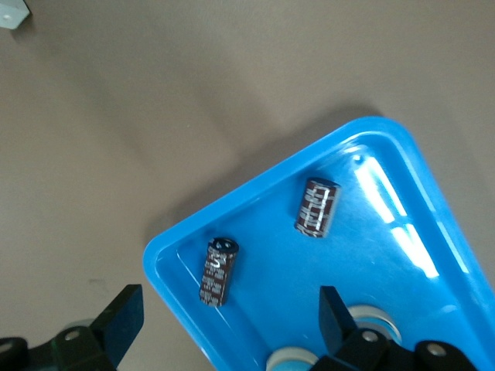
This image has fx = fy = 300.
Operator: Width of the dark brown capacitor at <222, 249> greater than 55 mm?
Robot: no
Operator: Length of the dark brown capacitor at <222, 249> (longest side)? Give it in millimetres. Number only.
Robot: 65
